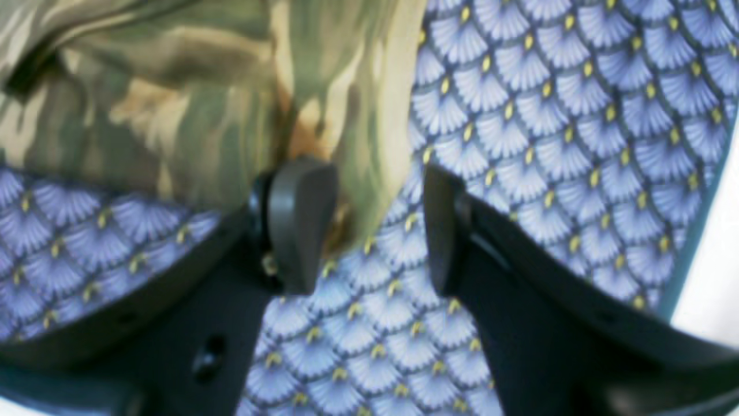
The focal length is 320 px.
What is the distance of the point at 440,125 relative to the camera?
0.18 meters

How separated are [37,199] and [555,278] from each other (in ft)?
0.74

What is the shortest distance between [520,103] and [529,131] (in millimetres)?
17

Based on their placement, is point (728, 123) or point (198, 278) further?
point (728, 123)

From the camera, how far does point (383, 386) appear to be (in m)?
0.19

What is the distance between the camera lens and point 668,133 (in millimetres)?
193

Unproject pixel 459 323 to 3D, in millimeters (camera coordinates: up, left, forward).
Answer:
(-70, -54, 193)

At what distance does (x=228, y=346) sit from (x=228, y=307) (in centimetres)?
1.0

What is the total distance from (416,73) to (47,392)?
0.576ft

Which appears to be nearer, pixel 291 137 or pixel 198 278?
pixel 198 278

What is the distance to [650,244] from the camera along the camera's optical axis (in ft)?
0.66

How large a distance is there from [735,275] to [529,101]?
19.6cm

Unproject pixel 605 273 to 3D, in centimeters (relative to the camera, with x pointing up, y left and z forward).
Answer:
(-4.1, -14.9, 19.8)

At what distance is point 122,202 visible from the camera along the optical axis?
160 mm

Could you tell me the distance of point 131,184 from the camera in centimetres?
15.7

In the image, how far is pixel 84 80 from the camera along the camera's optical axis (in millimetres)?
151

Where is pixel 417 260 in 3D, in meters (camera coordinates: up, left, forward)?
(-0.030, -0.028, 0.185)

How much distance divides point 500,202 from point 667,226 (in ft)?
0.38

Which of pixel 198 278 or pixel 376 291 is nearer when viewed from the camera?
pixel 198 278

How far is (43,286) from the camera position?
160 millimetres

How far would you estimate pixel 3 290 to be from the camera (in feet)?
0.52
